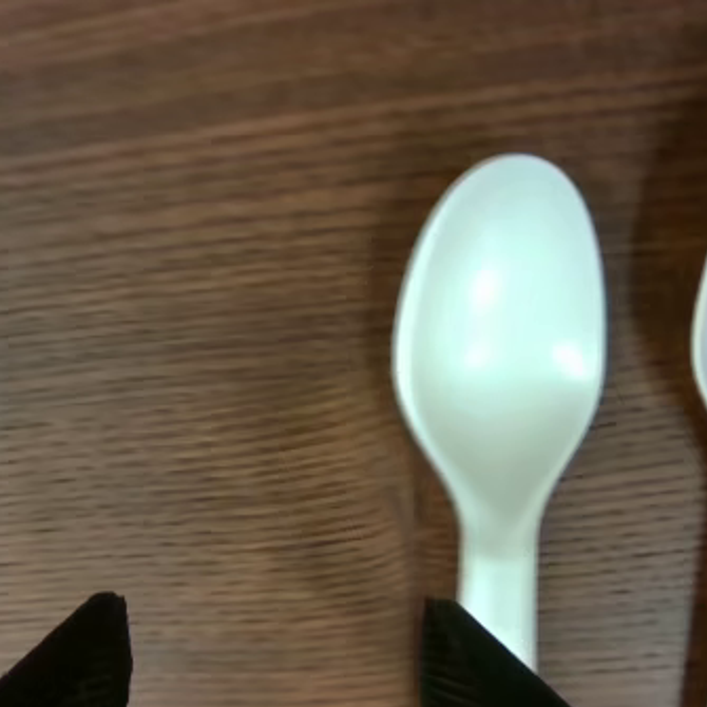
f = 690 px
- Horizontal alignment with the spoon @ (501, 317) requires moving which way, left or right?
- right
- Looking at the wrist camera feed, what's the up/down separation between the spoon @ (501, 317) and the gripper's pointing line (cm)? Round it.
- up by 3 cm
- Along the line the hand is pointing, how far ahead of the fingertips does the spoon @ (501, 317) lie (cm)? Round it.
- 3 cm
